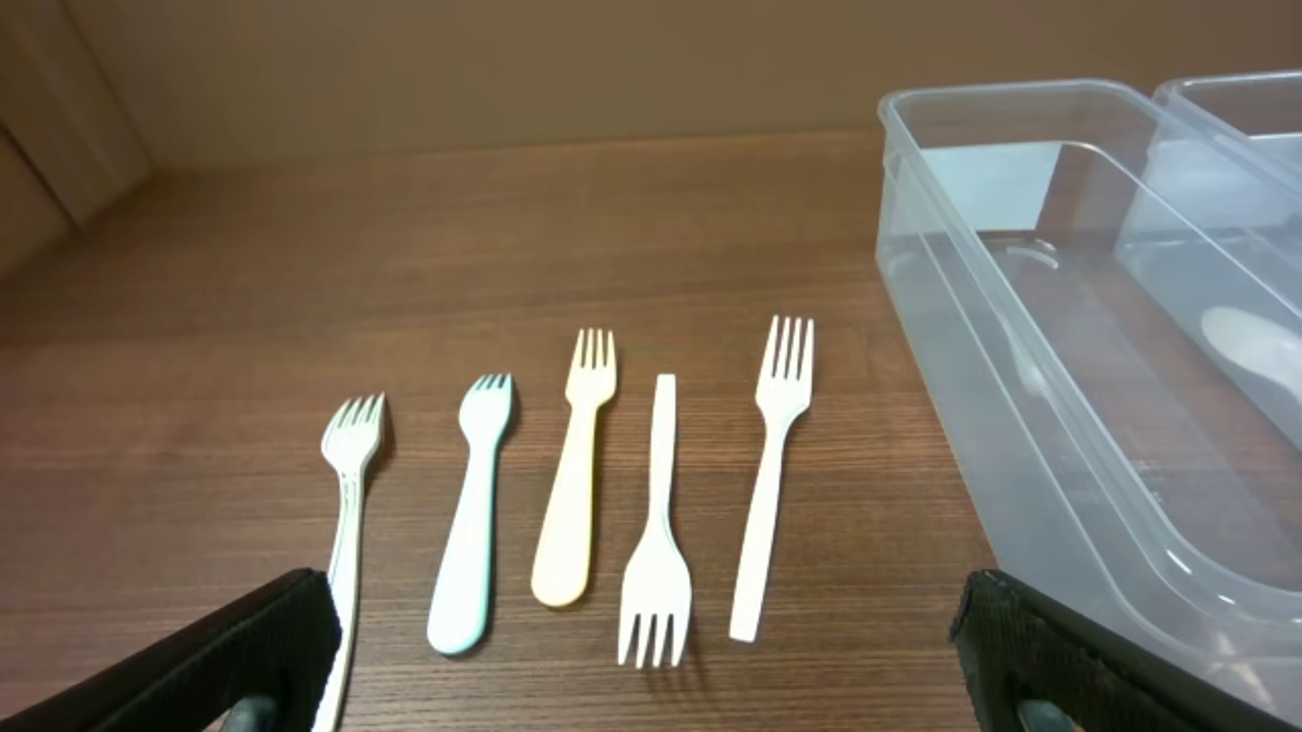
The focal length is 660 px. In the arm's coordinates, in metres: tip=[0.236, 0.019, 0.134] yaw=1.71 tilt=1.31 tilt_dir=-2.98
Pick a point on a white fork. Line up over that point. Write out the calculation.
White fork: pixel (784, 389)
Spot straight below the gripper: below the picture
Gap right in the picture ≈ 0.057 m
Gap up in the picture ≈ 0.197 m
Picture right, in the arm's axes = (cos(yaw), sin(yaw)) = (cos(1.71), sin(1.71)) = (-0.139, 0.990)
Picture up, in the arm's axes = (-sin(yaw), cos(yaw)) = (-0.990, -0.139)
Move = gap right · picture right + gap up · picture up = 0.057 · (-0.139, 0.990) + 0.197 · (-0.990, -0.139) = (-0.203, 0.029) m
Target = tip + move = (0.236, 0.019) + (-0.203, 0.029) = (0.033, 0.048) m
Distance to move = √((-0.203)² + 0.029²) = 0.205 m
Lined up before the move (within 0.02 m)? 0.205 ≥ 0.02, so no
